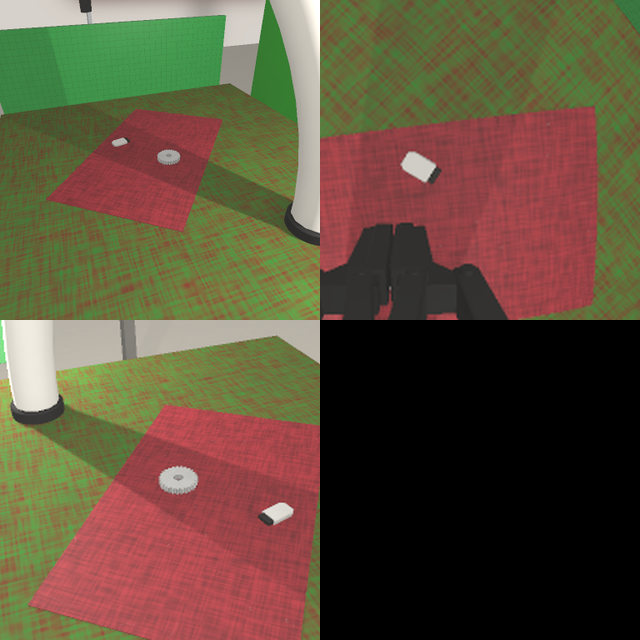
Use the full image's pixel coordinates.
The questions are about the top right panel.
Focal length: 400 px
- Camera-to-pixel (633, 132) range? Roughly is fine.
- approx. 48 cm
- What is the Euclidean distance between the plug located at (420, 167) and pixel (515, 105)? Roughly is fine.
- approx. 13 cm
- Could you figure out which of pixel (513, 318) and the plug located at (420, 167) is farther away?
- pixel (513, 318)
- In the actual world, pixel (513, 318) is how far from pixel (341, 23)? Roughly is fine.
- approx. 43 cm
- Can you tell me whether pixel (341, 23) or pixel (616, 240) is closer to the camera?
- pixel (341, 23)
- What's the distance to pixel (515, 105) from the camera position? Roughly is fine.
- approx. 45 cm
